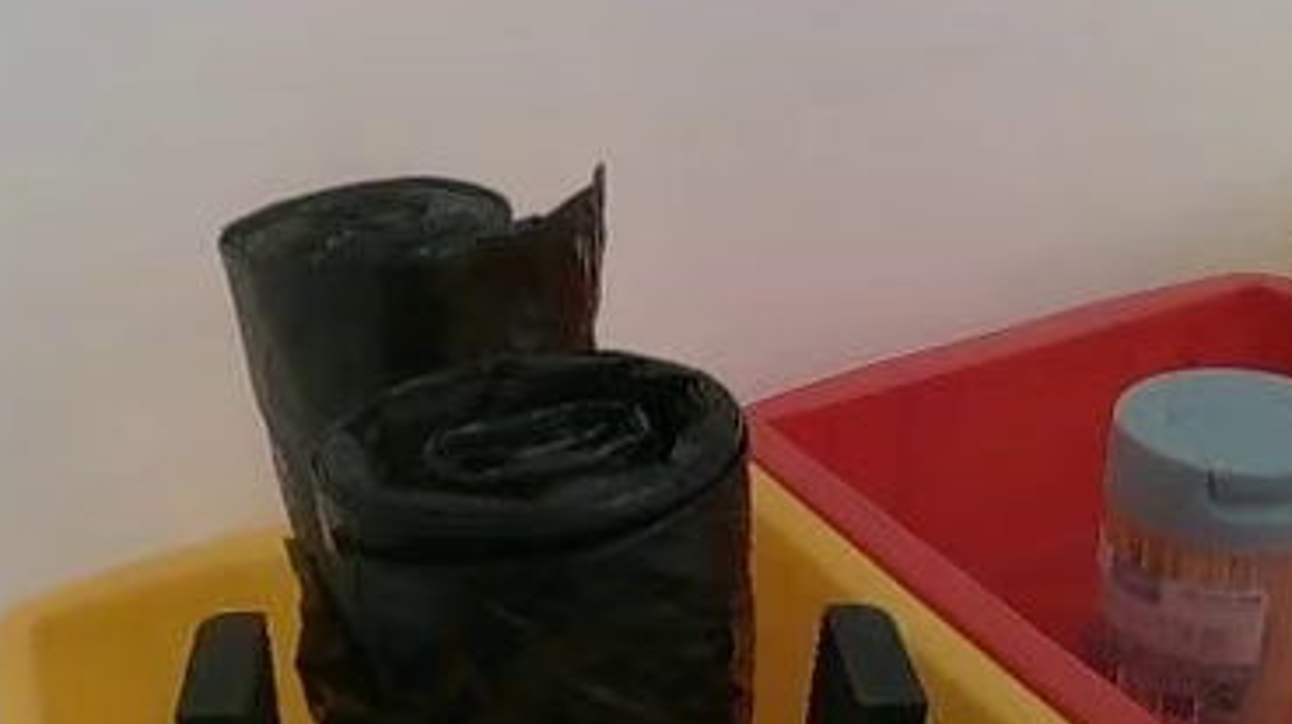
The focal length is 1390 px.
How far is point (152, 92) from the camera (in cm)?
29.9
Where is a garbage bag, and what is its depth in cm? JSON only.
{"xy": [526, 561], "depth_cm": 13.5}
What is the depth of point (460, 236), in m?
0.197
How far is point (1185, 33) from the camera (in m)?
0.415
